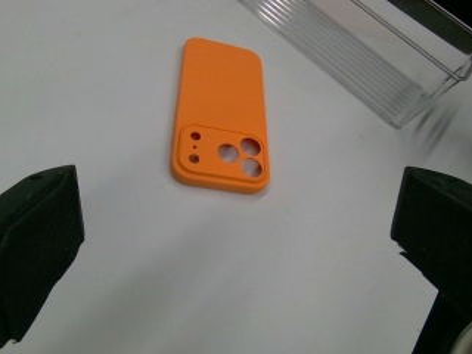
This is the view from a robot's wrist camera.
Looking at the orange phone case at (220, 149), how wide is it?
7.3 centimetres
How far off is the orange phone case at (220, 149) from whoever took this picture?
It's 24.5 centimetres away.
